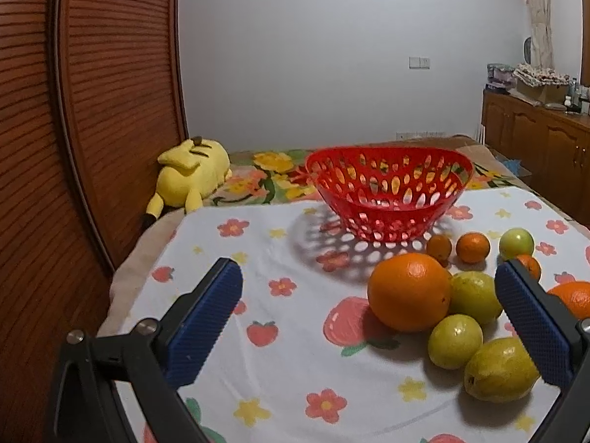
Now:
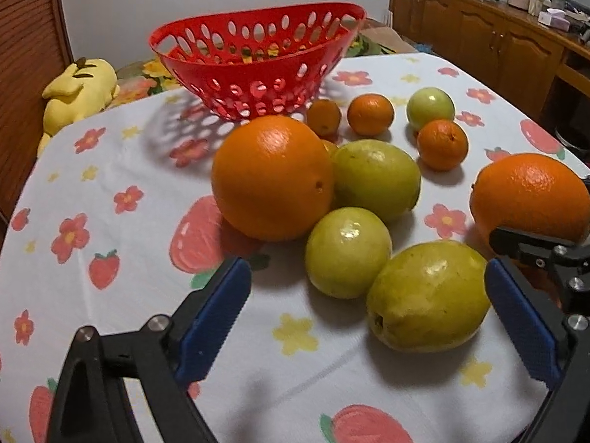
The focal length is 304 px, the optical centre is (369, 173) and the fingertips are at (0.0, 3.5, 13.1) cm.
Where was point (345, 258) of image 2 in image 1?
[456, 344]
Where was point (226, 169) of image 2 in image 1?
[383, 283]
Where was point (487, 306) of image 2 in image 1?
[536, 375]
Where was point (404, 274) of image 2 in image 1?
[490, 353]
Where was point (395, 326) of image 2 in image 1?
[481, 381]
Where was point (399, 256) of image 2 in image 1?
[487, 344]
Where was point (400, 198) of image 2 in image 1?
[491, 310]
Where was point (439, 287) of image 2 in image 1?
[509, 360]
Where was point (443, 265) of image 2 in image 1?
[512, 349]
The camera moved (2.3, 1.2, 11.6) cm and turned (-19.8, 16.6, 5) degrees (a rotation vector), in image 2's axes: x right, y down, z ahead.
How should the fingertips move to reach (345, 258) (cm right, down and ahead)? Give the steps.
In image 1: (456, 344)
Lens distortion: too large to triangulate
Depth by eye ≈ 15.2 cm
Right of the camera ≈ -1.3 cm
Down from the camera ≈ 4.4 cm
From the fingertips = (right, down, depth) - fingertips = (-1.3, 4.4, 15.2) - (0.0, 3.5, 13.1) = (-1.3, 0.9, 2.1) cm
If I closed now, would that point be between the fingertips? no
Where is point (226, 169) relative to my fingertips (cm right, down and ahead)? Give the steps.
In image 1: (383, 283)
Lens distortion: too large to triangulate
Depth by eye ≈ 15.8 cm
Right of the camera ≈ -8.1 cm
Down from the camera ≈ -0.2 cm
From the fingertips = (right, down, depth) - fingertips = (-8.1, -0.2, 15.8) - (0.0, 3.5, 13.1) = (-8.1, -3.7, 2.7) cm
If I closed now, would that point be between the fingertips? no
